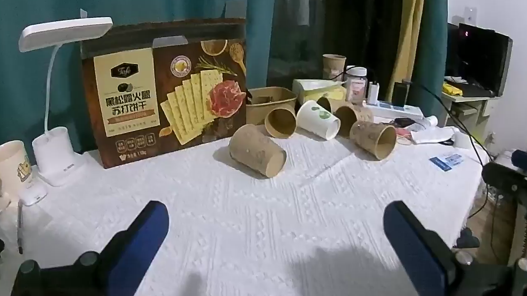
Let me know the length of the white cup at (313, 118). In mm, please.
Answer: 103 millimetres
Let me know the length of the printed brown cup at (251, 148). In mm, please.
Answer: 103 millimetres
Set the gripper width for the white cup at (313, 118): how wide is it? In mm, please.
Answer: 60 millimetres
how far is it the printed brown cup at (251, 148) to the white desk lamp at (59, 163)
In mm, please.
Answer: 389 millimetres
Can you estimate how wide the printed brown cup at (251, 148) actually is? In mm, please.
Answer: 61 millimetres
